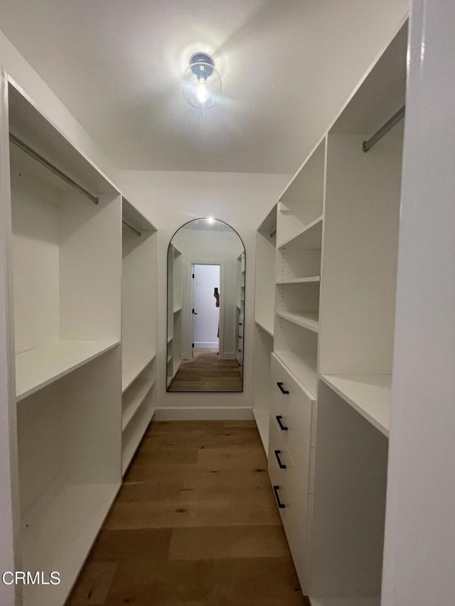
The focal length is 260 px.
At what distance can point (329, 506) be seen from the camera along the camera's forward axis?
1.03 m

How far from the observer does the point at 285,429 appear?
1.38 metres

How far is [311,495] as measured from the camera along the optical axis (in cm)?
104

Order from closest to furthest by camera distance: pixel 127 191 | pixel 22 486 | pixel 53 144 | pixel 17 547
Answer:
pixel 17 547 < pixel 53 144 < pixel 22 486 < pixel 127 191

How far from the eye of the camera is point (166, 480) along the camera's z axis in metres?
1.78

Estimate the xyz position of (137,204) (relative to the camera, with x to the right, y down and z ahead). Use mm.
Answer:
(-885, -966, 2523)

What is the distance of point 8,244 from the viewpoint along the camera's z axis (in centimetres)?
70

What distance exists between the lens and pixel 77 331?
1.60 m

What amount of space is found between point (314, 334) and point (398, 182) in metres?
1.07

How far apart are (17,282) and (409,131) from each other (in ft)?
5.24

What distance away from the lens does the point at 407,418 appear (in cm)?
45

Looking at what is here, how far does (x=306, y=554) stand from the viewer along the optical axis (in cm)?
107

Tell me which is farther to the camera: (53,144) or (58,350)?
(58,350)

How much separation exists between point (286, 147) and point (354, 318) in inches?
66.3

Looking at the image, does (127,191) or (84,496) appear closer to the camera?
(84,496)

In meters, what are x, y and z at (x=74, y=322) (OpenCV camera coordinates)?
(-0.96, 0.12, 1.60)

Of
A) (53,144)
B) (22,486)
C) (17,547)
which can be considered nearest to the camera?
(17,547)

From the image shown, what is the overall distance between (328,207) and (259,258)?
1.60m

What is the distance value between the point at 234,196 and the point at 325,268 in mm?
1852

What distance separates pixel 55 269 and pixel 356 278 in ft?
5.37

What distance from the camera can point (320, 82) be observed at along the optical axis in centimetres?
142

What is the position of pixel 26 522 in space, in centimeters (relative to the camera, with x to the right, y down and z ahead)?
(-106, 116, 135)
